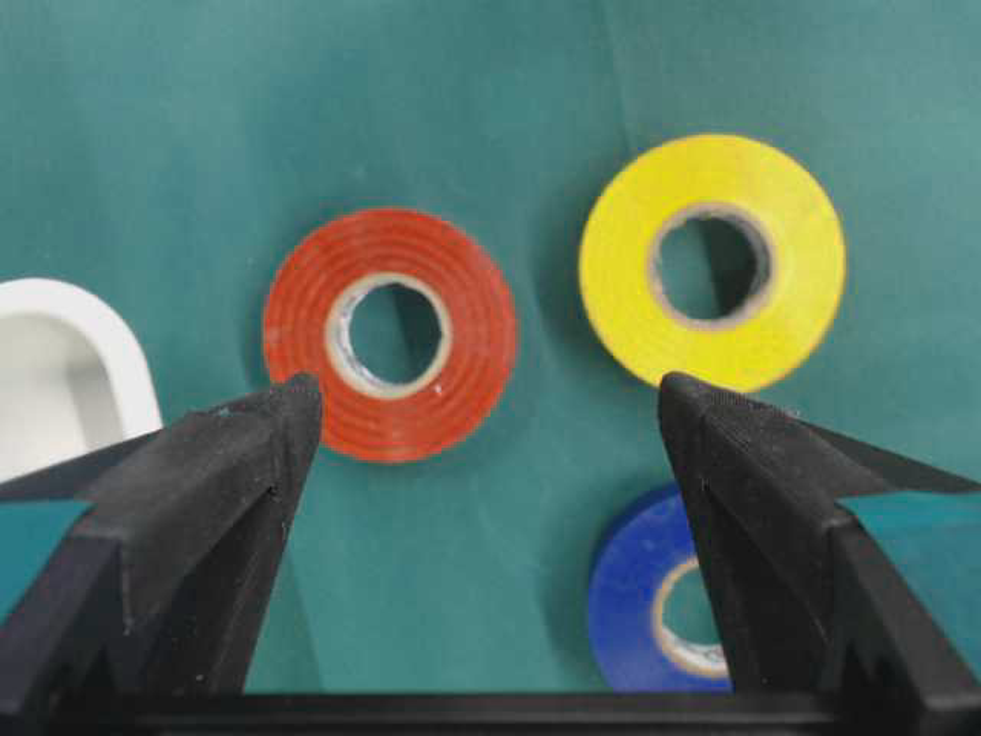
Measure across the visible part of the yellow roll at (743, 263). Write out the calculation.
Actual size ≈ 7.5 cm
Endpoints: (581, 251), (844, 271)
Size in the image = √((844 - 581)² + (271 - 251)²) = 264 px
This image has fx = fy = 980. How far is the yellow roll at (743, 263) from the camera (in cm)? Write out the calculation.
Depth = focal length × actual size / size in the image = 980 × 7.5 / 264 = 27.8 cm
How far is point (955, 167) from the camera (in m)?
0.293
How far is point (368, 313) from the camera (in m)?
0.307
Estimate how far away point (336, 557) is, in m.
0.315
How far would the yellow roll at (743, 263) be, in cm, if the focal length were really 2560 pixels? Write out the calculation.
Depth = focal length × actual size / size in the image = 2560 × 7.5 / 264 = 72.7 cm
